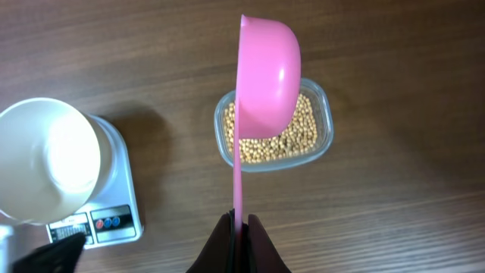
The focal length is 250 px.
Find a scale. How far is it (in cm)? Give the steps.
Pixel: (107, 218)
Endpoints: (86, 248), (126, 148)
Size in pixels = sqrt((126 - 86)**2 + (248 - 148)**2) = 108 px
True size ~ 17.7 cm
Depth = focal length * true size / size in pixels = 250 * 17.7 / 108 = 41.0 cm
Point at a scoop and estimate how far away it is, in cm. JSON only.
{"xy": [268, 58], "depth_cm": 10.8}
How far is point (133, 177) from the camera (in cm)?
41.9
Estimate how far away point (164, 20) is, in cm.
43.4
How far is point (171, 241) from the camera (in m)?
0.410
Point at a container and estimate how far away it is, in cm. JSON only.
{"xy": [311, 89], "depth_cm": 34.7}
